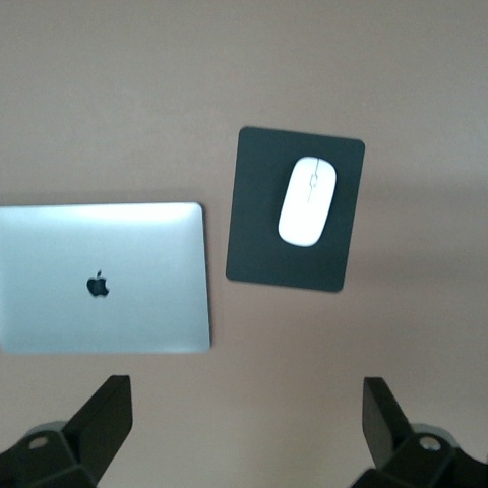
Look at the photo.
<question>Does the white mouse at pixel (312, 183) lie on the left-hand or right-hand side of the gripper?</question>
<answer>From what I can see, right.</answer>
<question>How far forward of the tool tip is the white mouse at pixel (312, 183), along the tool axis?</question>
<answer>Looks like 35 centimetres.</answer>
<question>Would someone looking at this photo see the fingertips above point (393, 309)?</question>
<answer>No.</answer>
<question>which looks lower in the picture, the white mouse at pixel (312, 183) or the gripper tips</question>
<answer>The gripper tips are lower in the picture.</answer>
